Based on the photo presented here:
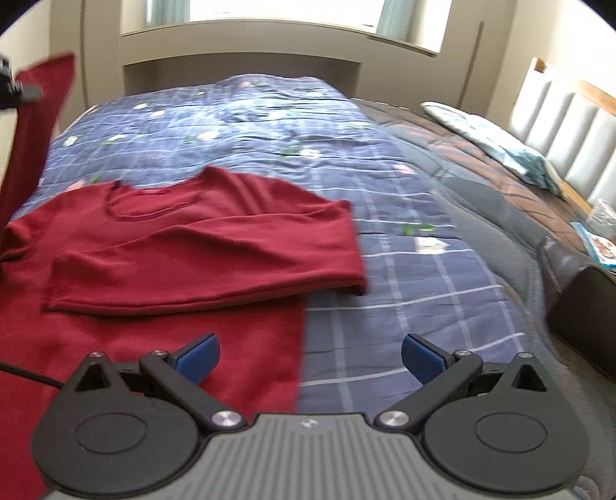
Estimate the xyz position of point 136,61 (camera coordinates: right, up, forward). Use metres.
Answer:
(-0.937, 1.111, 1.011)

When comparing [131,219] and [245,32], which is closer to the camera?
[131,219]

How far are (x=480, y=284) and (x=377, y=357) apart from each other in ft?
0.550

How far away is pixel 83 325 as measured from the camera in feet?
0.648

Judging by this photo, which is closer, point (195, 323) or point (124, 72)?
point (195, 323)

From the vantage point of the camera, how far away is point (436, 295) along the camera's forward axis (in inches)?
10.97

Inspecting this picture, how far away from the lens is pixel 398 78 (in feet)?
4.409

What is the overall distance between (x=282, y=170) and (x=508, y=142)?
879mm

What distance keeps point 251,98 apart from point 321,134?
0.347 m

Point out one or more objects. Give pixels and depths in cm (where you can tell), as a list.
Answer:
- dark red long-sleeved sweater [184, 246]: 26.8 cm
- blue checked quilt [404, 215]: 37.7 cm
- window ledge [246, 30]
- patterned pillow [496, 146]: 80.0 cm
- black cable [27, 375]

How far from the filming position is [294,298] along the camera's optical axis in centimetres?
23.9

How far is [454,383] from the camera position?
2.73 inches

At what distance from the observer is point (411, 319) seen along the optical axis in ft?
0.837

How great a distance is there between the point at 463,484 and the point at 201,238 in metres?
0.281

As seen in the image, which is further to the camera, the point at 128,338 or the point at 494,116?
the point at 494,116

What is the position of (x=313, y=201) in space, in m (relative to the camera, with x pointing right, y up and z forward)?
(0.003, 0.086, 0.358)

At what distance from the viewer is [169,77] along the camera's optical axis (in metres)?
1.380

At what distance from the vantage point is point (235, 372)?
0.181 m
